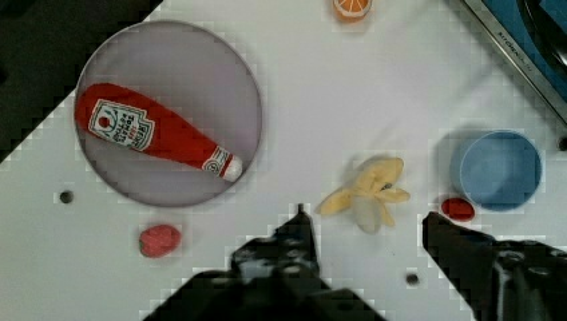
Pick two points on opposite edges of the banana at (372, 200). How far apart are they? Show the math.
Physical span ≈ 8.2 cm
Opposite edges: (353, 178), (393, 223)
Span in pixels = √((393 − 353)² + (223 − 178)²) = 60 px
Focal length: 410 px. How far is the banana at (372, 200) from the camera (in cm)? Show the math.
Distance from the camera = focal length × physical span / span in pixels = 410 × 8.2 / 60 = 56.0 cm
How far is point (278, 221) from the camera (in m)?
0.563
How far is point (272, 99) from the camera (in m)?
0.564
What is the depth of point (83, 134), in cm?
55.5
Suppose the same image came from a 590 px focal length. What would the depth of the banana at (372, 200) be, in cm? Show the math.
Distance from the camera = focal length × physical span / span in pixels = 590 × 8.2 / 60 = 80.6 cm
